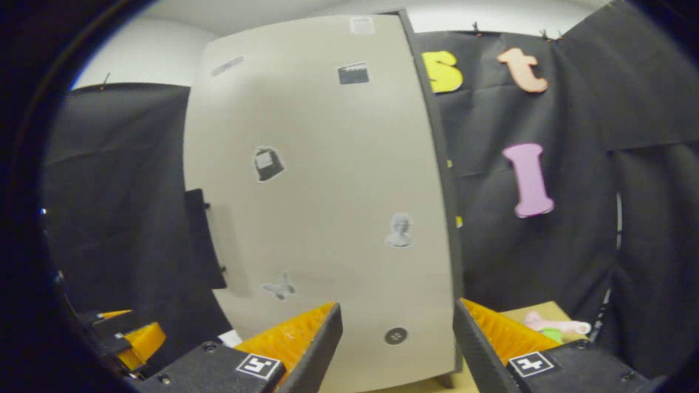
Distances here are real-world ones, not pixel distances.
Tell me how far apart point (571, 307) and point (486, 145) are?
81.0cm

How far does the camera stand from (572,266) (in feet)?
1.75

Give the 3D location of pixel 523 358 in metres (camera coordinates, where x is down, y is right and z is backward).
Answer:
(0.072, 0.064, -0.052)

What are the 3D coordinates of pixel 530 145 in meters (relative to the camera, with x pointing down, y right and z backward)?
(-0.236, 0.651, -0.674)

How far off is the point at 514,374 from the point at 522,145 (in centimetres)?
90.9

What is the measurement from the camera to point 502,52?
0.75 m

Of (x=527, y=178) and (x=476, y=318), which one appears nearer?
(x=476, y=318)

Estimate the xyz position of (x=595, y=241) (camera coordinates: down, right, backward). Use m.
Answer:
(0.166, 0.886, -0.495)

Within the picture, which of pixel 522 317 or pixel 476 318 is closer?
pixel 476 318

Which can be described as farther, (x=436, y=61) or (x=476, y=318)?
(x=436, y=61)

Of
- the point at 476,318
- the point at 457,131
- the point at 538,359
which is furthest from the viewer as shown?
the point at 457,131

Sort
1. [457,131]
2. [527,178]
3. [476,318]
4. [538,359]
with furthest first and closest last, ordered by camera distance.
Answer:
1. [457,131]
2. [527,178]
3. [476,318]
4. [538,359]

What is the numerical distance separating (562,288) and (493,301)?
287mm

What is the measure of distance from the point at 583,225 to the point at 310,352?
3.147ft

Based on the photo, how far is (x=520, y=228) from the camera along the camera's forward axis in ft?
2.16

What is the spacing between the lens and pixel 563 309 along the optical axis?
51.4 cm

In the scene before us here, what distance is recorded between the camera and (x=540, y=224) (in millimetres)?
623

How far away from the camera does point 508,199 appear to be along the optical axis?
2.275 ft

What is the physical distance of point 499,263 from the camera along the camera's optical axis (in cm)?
67.3

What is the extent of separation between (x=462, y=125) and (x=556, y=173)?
41.6 cm

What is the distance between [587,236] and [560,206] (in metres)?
0.18

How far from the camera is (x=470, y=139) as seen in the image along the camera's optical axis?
789mm

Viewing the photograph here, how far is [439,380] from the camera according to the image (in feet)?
1.15
